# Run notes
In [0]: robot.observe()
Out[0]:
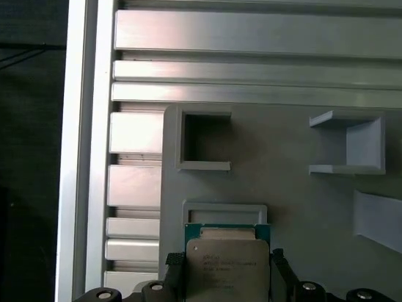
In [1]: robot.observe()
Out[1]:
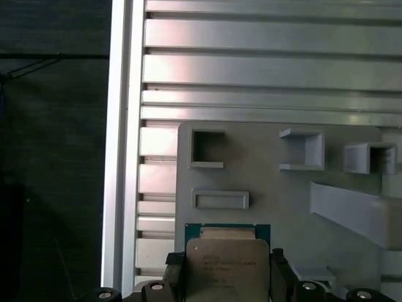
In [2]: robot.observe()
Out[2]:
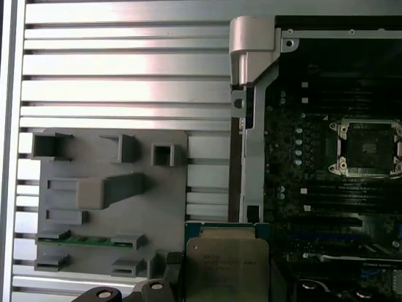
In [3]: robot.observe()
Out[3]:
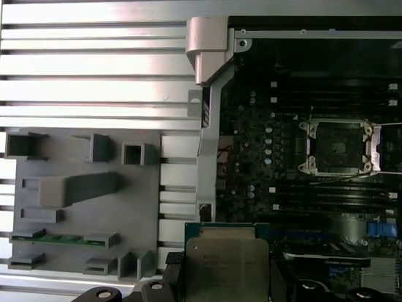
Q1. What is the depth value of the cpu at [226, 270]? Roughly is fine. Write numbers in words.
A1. Fifteen centimetres

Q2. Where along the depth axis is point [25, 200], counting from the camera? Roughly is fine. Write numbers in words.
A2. Forty-three centimetres

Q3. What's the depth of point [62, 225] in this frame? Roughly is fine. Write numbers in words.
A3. Forty-three centimetres

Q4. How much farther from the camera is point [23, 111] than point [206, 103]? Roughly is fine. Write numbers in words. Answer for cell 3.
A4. Nineteen centimetres

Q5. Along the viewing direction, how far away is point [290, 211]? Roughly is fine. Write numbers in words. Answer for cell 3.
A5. Thirty-eight centimetres

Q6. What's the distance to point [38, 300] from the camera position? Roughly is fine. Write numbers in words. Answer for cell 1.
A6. One hundred fifteen centimetres

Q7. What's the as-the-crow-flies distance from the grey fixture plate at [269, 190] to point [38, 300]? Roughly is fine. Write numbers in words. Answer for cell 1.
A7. One hundred twenty-four centimetres

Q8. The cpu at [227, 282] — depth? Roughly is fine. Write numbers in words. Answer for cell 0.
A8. Fifteen centimetres

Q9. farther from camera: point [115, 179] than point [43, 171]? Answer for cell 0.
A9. No

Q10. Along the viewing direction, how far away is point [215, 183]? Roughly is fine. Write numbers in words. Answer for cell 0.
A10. Twenty-one centimetres

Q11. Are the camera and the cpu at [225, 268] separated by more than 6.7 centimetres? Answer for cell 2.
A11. Yes

